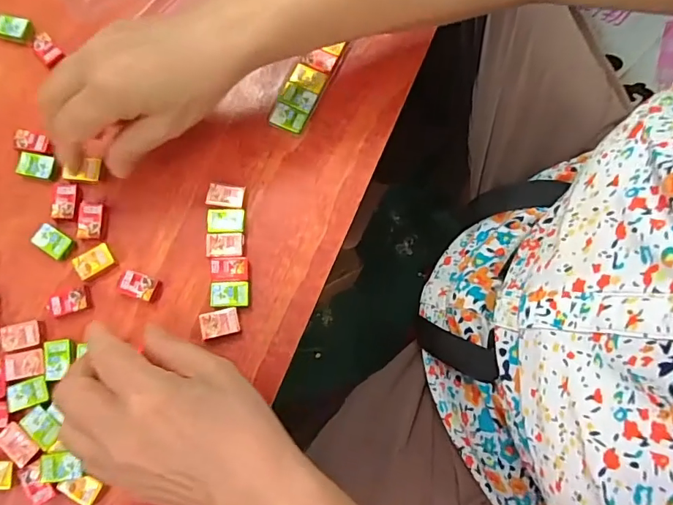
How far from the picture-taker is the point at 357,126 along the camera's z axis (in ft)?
1.142

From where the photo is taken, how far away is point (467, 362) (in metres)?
0.349

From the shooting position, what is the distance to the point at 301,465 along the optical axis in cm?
22.0

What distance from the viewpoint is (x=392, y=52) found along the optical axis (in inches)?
14.12

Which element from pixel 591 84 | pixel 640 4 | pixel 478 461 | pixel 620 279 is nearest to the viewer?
pixel 620 279

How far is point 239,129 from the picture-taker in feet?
1.139

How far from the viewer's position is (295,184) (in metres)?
0.336

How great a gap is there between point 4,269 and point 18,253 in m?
0.014

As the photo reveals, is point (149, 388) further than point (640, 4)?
No

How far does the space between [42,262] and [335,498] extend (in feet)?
0.817

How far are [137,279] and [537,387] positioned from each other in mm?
255

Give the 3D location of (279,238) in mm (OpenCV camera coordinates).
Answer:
(-41, -9, 324)

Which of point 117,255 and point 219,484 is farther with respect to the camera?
point 117,255

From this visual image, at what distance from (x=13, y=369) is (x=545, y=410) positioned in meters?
0.324

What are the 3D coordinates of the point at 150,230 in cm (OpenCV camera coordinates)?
(-13.3, -1.5, 32.5)

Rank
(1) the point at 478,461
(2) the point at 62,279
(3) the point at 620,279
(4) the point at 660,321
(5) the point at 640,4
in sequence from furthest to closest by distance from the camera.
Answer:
(1) the point at 478,461 → (2) the point at 62,279 → (5) the point at 640,4 → (3) the point at 620,279 → (4) the point at 660,321

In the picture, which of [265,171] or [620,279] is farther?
[265,171]

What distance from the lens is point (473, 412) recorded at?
351 millimetres

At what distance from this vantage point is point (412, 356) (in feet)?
1.432

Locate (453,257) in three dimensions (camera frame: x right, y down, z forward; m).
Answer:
(0.104, 0.005, 0.418)

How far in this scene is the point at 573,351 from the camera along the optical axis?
0.789 feet

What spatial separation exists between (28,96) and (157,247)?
0.150 metres

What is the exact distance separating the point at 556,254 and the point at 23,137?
36.4cm
